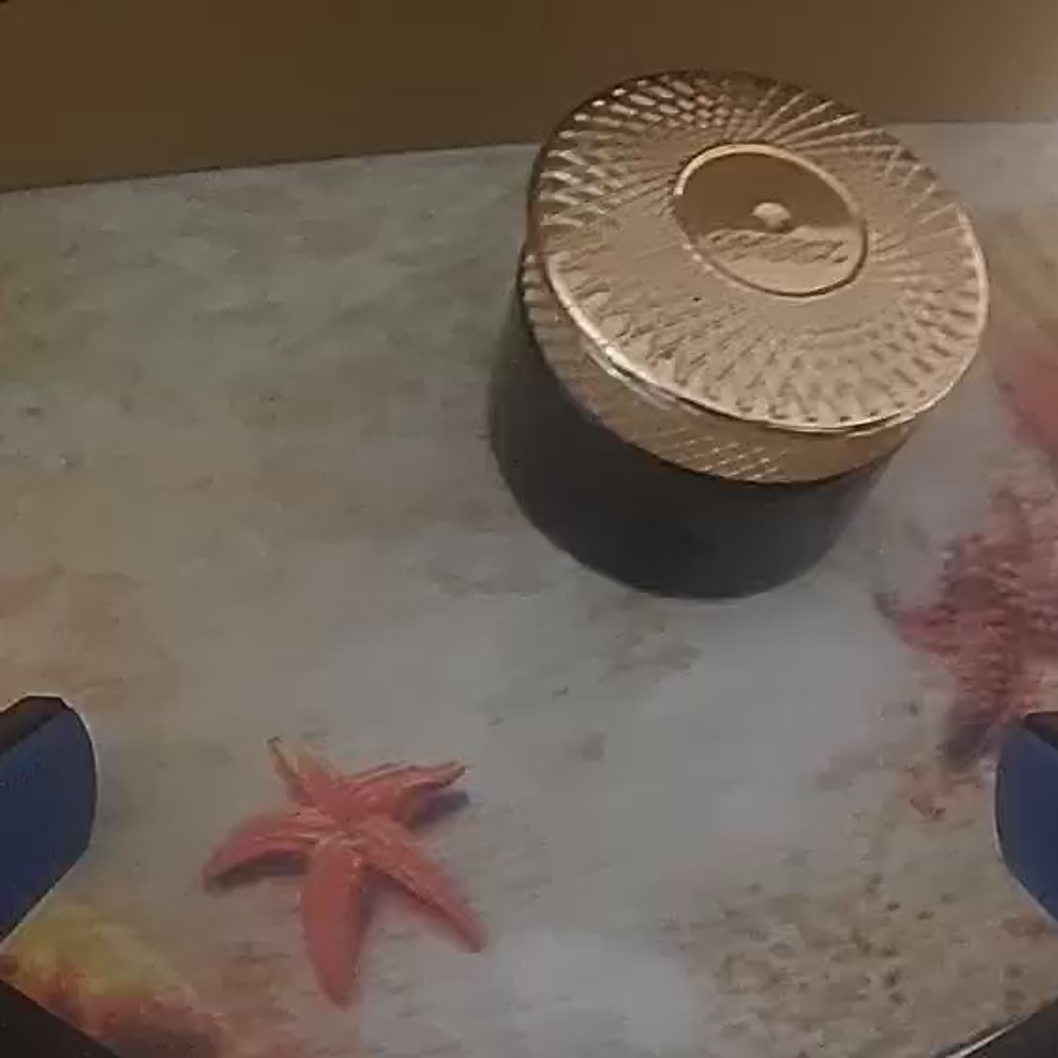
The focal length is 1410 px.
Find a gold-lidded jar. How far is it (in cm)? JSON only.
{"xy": [753, 291], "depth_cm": 15.2}
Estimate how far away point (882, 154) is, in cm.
16.9
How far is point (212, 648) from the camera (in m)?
0.161
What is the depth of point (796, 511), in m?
0.163
